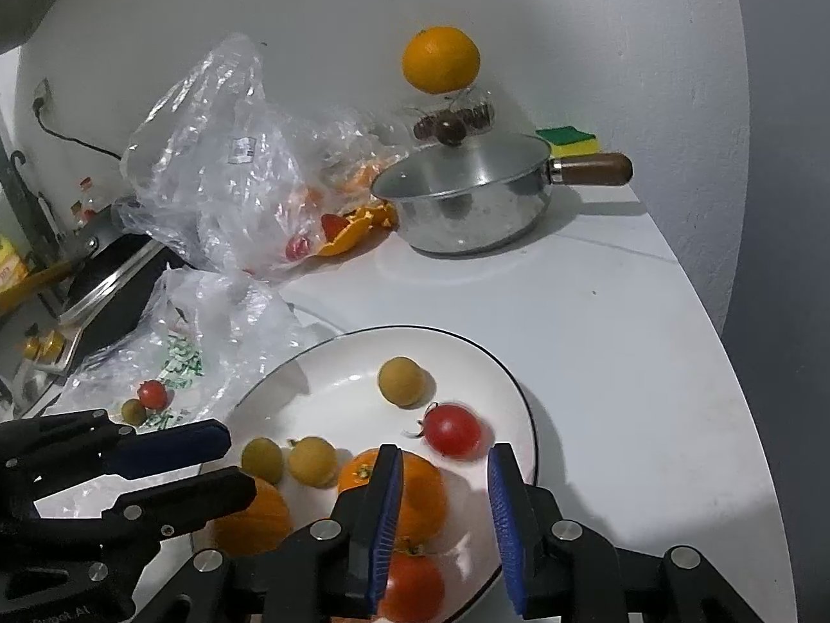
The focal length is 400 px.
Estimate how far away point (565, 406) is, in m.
0.198
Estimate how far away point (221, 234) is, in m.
0.365
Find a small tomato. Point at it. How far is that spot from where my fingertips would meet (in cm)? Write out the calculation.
Where the fingertips would meet: pixel (447, 461), depth ~ 12.9 cm
Small tomato: pixel (451, 431), depth ~ 17.0 cm
Ahead = object depth - fingertip depth = 17.0 - 12.9 = 4.1 cm
Right of the fingertips ~ 0.2 cm
Down from the fingertips ~ -0.2 cm
Straight-line distance = sqrt(ahead**2 + right**2 + down**2) = sqrt(4.1**2 + 0.2**2 + (-0.2)**2) = 4.1 cm
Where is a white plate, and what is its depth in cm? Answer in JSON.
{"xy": [502, 381], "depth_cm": 18.1}
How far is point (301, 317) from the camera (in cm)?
32.8
